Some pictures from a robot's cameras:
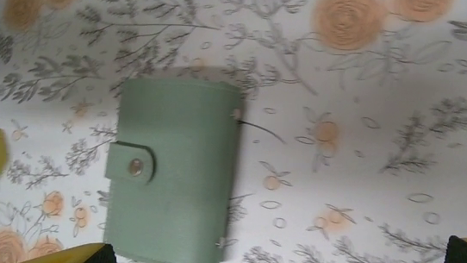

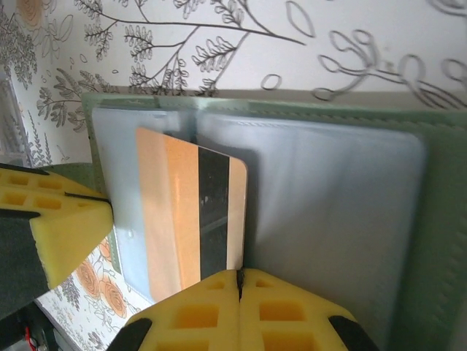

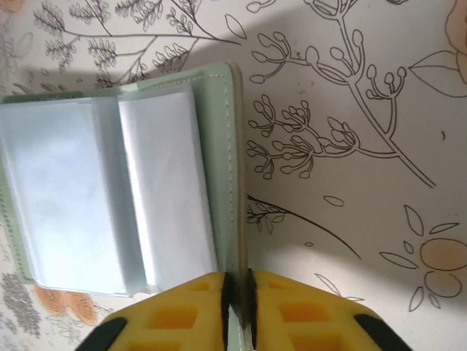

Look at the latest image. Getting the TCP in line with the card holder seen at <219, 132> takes 0.7 cm to the left and 4.4 cm up.
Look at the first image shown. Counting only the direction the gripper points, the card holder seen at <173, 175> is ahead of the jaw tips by 8.8 cm.
